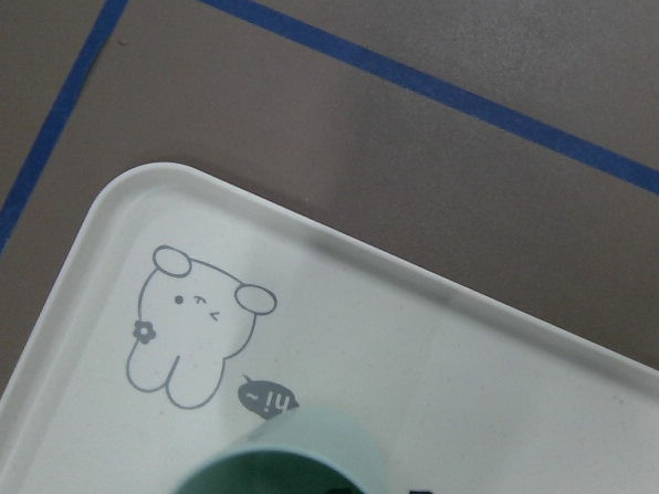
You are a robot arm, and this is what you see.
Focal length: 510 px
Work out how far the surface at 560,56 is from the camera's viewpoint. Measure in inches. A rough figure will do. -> 9 in
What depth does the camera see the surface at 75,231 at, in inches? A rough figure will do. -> 9 in
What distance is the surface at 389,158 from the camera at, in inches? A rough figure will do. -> 9 in
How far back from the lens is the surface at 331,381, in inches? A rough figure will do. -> 9 in
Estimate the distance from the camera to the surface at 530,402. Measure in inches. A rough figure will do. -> 9 in
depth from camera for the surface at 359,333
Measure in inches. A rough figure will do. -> 9 in
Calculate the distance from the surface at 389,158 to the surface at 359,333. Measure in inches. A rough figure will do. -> 3 in
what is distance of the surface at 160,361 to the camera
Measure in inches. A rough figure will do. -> 9 in
